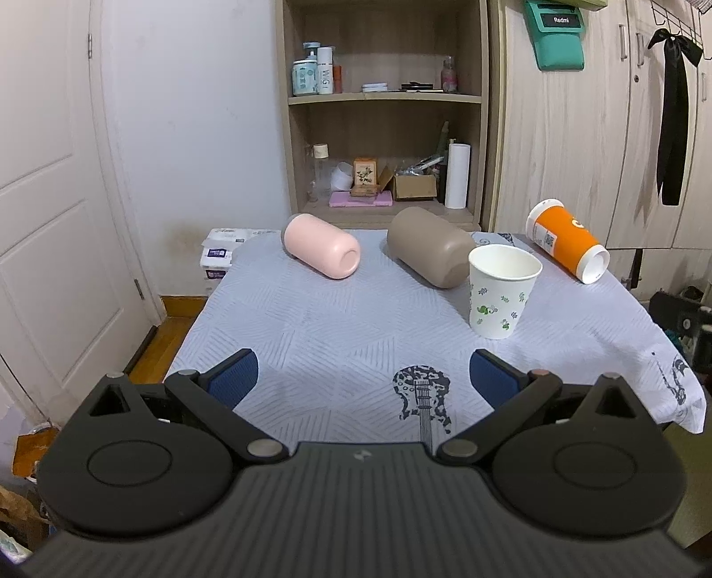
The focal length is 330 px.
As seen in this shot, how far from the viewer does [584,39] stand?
1.637 ft

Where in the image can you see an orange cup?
(565,239)

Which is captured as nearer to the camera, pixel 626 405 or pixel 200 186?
pixel 626 405

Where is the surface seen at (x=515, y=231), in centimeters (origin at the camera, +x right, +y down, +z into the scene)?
(39.4, -11.1, 77.4)

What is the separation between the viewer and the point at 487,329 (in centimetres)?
31.9

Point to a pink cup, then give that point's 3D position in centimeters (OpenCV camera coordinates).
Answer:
(320, 245), at (-4.9, -3.7, 40.8)

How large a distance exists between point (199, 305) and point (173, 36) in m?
1.209

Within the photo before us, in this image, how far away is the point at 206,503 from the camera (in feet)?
0.129

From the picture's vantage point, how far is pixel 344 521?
3.9 cm

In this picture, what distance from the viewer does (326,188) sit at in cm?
97.2

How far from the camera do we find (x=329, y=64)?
69.5cm

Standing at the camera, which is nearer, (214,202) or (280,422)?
(280,422)

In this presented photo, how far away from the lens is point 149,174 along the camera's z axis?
1130 millimetres

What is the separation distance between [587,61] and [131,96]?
153.3 cm

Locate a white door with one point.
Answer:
[54,200]

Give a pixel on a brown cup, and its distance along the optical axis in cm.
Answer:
(430, 253), 38.1 cm

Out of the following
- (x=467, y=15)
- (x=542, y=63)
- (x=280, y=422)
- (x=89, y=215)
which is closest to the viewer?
(x=280, y=422)

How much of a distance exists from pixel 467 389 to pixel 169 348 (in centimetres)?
146.7

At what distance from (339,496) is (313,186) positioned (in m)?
0.971

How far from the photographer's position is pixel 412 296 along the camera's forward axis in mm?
392

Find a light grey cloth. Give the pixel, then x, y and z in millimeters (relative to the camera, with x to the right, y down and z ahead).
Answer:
(338, 329), at (-23, 57, 345)

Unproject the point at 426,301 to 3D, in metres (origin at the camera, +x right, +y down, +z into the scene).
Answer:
(0.078, 0.030, 0.385)
